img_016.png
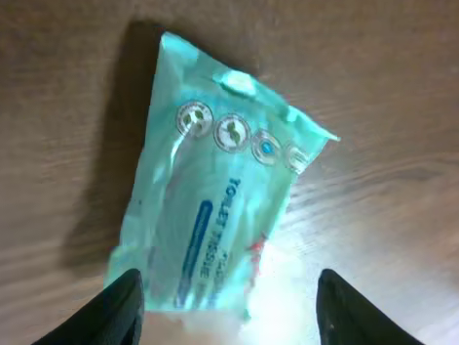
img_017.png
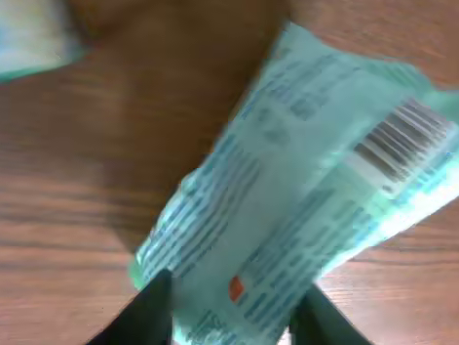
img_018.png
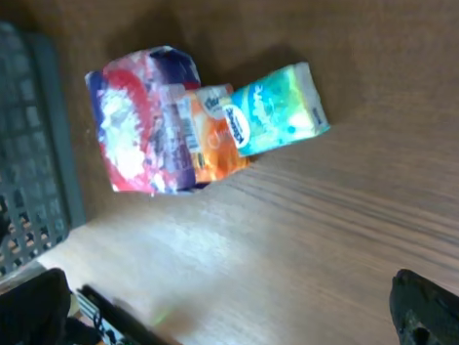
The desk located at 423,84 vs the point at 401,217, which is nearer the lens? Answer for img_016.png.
the desk located at 423,84

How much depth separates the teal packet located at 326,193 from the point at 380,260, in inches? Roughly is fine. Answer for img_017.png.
about 5 inches

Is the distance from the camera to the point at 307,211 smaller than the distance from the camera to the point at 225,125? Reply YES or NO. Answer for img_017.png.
YES

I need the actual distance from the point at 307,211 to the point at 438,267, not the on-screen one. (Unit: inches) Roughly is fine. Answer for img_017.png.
about 8 inches

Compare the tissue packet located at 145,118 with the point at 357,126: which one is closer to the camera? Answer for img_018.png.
the point at 357,126

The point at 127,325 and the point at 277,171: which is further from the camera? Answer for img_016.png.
the point at 277,171

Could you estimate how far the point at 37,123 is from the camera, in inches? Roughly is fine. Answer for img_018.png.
about 18 inches

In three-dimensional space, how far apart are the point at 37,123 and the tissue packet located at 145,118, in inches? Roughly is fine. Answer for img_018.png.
about 11 inches

